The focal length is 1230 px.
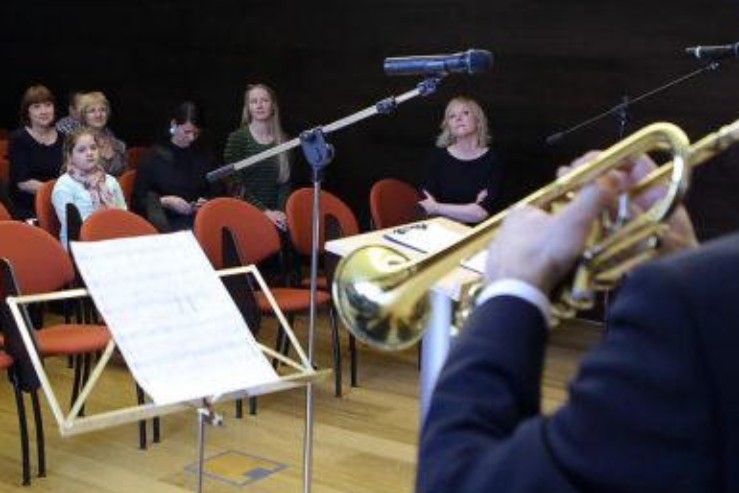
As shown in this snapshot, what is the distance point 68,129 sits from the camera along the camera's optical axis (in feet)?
25.7

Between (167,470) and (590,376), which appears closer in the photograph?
(590,376)

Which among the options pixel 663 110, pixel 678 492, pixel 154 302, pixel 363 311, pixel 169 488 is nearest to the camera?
pixel 678 492

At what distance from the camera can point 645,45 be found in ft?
23.8

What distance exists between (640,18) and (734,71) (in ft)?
2.17

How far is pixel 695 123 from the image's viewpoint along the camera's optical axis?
23.3 ft

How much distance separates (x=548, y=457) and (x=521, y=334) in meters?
0.16

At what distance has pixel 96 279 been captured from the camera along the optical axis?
2672 mm

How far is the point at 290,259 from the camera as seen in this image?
22.4 ft

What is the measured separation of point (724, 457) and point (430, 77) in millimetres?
2520

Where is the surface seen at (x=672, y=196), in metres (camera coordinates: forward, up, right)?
(1.22, 0.05, 0.29)

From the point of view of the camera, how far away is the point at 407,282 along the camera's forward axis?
4.91 ft

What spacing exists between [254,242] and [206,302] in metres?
3.15

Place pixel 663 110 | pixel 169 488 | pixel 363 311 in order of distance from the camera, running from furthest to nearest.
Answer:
pixel 663 110
pixel 169 488
pixel 363 311

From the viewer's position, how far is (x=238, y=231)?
593 centimetres

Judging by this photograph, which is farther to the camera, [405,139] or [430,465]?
[405,139]

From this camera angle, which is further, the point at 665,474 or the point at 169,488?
the point at 169,488

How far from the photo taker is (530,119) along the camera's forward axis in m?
7.76

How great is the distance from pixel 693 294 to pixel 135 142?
9.53m

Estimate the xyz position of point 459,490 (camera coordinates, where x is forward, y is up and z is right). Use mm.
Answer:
(958, -185, 67)

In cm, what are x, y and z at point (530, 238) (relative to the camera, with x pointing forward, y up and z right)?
(113, 1, 14)

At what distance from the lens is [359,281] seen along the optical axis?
155cm

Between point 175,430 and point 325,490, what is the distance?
37.4 inches
